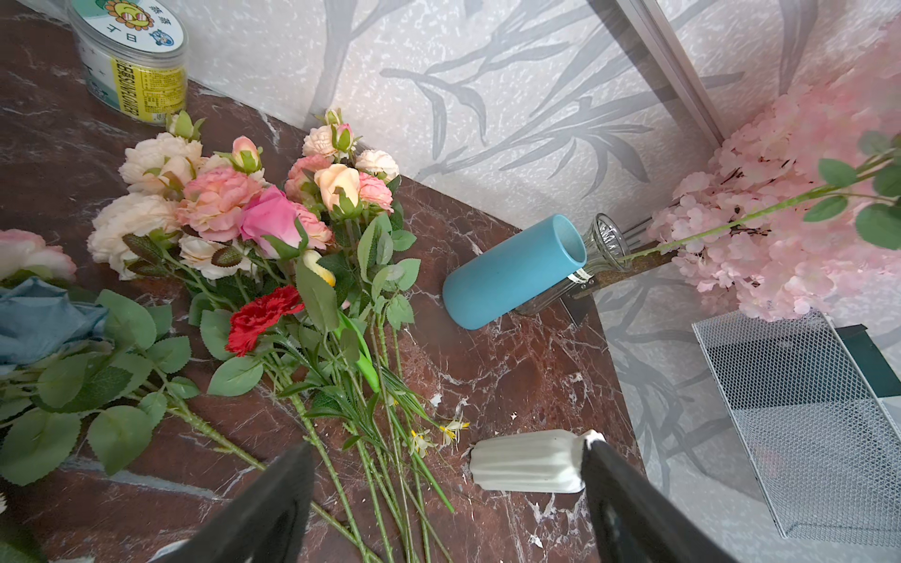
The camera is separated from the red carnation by 26.9 cm.
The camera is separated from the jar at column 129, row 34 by 29.1 cm.
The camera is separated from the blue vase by 43.1 cm.
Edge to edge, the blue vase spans 8.3 cm.
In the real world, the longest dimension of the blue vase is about 22.0 cm.
